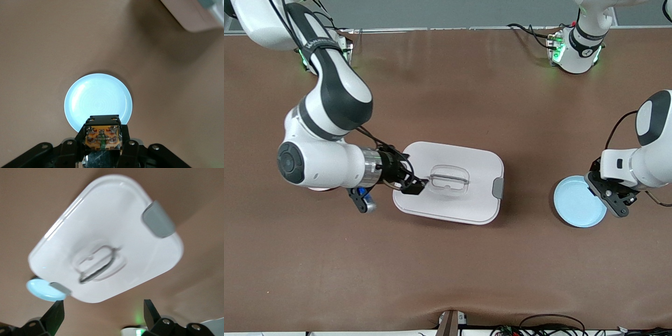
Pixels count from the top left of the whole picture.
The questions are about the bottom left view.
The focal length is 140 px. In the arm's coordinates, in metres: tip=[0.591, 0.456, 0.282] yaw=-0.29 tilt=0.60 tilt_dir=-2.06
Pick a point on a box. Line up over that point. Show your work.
Box: pixel (104, 234)
Where the gripper would land: (114, 241)
Error right in the picture ≈ -0.019 m
Error up in the picture ≈ 0.014 m
Picture right, in the arm's axes = (cos(yaw), sin(yaw)) = (cos(-0.29), sin(-0.29)) = (0.958, -0.286)
Picture up, in the arm's axes = (-sin(yaw), cos(yaw)) = (0.286, 0.958)
Move = error right × picture right + error up × picture up = -0.019 × (0.958, -0.286) + 0.014 × (0.286, 0.958) = (-0.014, 0.019) m
Goal = tip + move = (0.591, 0.456) + (-0.014, 0.019) = (0.577, 0.475) m
Length of the move = √((-0.014)² + 0.019²) = 0.024 m
Lined up to begin with (within 0.02 m)? 0.024 ≥ 0.02, so no
